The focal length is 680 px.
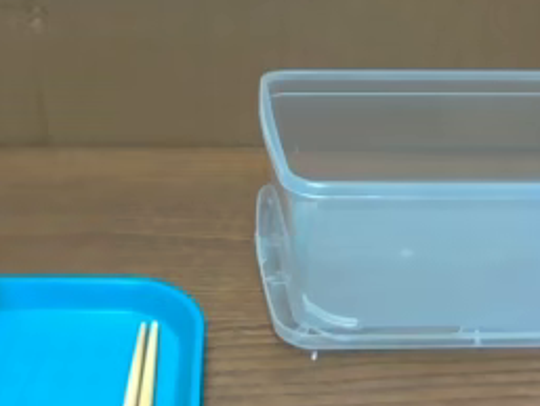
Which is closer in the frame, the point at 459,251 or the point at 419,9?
the point at 459,251

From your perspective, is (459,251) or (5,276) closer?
(459,251)

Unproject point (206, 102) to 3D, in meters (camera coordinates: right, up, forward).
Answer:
(-0.058, 0.092, 0.618)

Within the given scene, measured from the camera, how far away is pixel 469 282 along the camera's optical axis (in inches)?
15.26

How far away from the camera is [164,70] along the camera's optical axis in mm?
601

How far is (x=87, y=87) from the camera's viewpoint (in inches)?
23.79

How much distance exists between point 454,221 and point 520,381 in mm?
96

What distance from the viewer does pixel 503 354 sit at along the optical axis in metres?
0.396

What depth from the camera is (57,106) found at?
0.611 m

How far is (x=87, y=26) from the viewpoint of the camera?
0.577 meters

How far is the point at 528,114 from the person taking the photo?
0.518 meters

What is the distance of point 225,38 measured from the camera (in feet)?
1.938

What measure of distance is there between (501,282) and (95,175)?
347 mm

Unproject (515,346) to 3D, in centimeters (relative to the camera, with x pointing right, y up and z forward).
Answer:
(14.2, -8.2, 40.2)

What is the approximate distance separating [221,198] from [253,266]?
0.099m

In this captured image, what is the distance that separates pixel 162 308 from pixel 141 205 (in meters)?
0.152

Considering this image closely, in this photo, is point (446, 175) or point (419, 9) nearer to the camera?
point (446, 175)

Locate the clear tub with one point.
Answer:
(534, 198)
